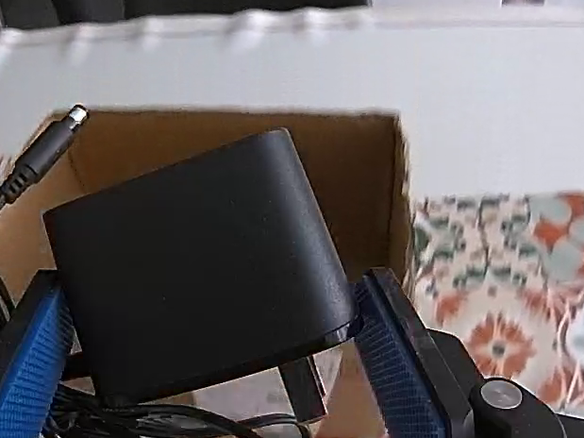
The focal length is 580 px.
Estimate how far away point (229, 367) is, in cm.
9.7
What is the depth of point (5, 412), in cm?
7.4
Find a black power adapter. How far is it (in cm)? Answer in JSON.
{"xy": [201, 273], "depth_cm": 10.2}
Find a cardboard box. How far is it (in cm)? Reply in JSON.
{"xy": [353, 158], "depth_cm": 35.6}
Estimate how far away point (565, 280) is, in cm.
37.9
